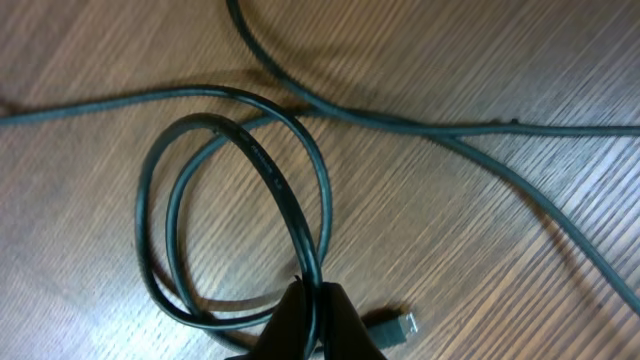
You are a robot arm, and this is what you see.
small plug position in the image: (397, 325)
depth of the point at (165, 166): 0.172m
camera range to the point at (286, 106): 0.167m
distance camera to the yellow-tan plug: No yellow-tan plug visible
